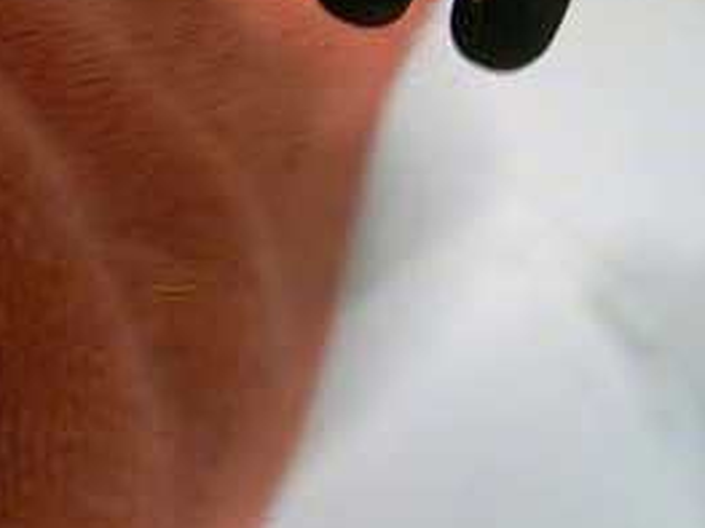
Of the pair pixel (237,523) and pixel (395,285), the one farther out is pixel (395,285).
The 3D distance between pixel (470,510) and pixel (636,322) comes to 77 mm.
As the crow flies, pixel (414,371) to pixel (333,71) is 62 mm.
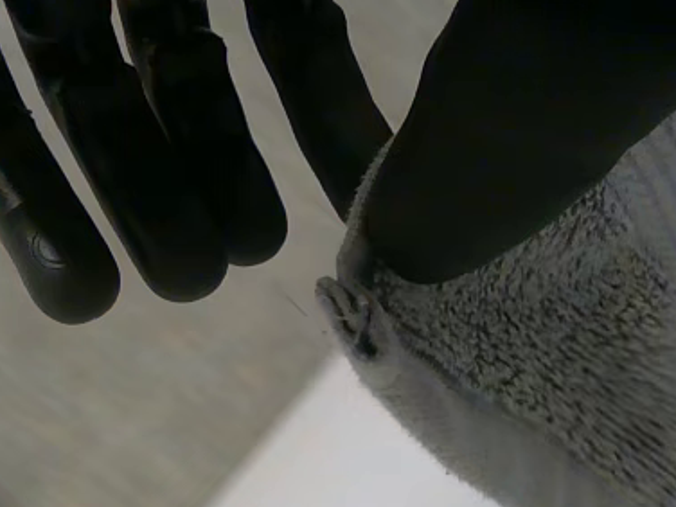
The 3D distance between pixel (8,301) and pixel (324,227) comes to 328 mm.
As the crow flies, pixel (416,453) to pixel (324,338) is 252 mm.
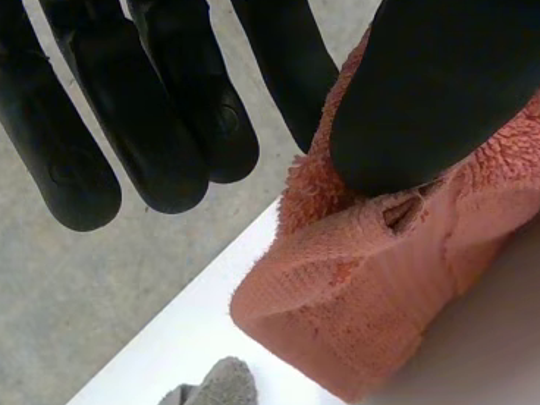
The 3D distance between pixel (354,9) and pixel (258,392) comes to 523 mm.
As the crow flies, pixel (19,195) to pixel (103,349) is 200 mm.
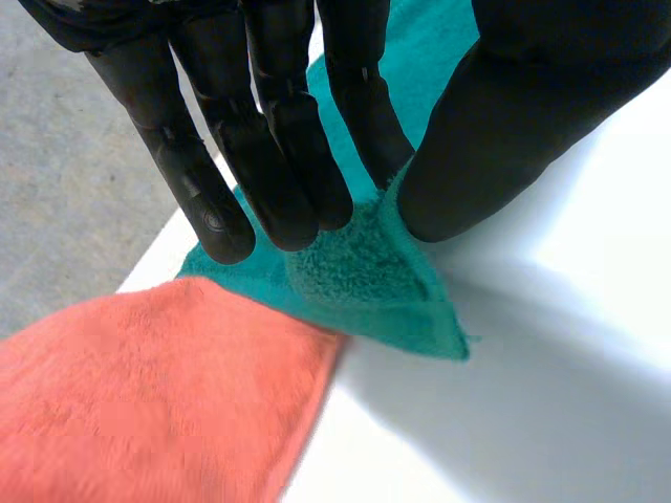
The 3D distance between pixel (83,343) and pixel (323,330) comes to 169 mm.
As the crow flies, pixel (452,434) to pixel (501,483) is 24 mm.
